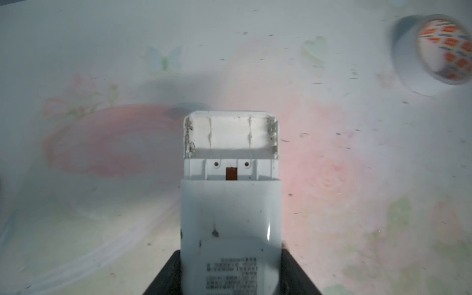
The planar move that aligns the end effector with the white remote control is 0.2 cm right and 3.2 cm up.
